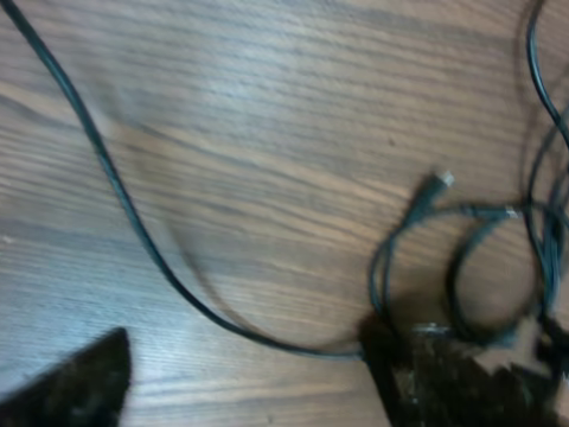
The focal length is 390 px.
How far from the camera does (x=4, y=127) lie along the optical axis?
19.9 cm

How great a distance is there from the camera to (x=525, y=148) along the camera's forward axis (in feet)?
0.952

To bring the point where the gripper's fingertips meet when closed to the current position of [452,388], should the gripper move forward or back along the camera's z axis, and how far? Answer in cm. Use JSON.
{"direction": "back", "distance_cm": 2.2}

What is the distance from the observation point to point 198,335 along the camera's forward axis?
0.860 feet

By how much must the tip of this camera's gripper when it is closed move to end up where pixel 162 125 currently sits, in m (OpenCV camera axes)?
(-0.067, -0.084, 0.124)

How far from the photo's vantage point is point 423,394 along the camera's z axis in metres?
0.089

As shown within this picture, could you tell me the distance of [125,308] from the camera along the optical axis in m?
0.243

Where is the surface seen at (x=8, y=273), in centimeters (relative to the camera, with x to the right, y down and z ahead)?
(-16.0, 3.5, 21.9)

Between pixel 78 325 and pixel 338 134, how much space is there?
0.204m

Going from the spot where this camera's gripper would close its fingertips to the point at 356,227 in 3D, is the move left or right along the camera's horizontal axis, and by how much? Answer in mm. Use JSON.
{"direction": "right", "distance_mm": 53}

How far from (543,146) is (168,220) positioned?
28.0 cm

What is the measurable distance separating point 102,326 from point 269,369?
4.78 inches

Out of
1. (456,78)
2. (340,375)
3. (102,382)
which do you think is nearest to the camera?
(102,382)

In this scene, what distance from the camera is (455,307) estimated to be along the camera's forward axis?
0.313 metres

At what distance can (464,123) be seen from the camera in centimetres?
27.1

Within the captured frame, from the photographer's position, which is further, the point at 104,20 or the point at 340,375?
the point at 340,375

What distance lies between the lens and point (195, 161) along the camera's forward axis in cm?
23.0

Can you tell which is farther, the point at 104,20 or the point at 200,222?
the point at 200,222

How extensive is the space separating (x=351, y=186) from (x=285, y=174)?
0.048 m

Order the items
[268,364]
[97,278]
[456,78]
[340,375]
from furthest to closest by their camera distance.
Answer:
1. [340,375]
2. [268,364]
3. [456,78]
4. [97,278]

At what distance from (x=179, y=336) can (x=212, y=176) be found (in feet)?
0.367

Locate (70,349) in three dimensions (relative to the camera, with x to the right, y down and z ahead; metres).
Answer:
(-0.137, 0.087, 0.241)

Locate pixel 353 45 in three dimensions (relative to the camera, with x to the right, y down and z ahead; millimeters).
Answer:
(42, -102, 235)

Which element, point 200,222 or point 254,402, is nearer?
point 200,222

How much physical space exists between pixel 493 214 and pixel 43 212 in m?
0.310

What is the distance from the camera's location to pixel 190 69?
0.215 m

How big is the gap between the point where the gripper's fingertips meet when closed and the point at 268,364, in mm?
204
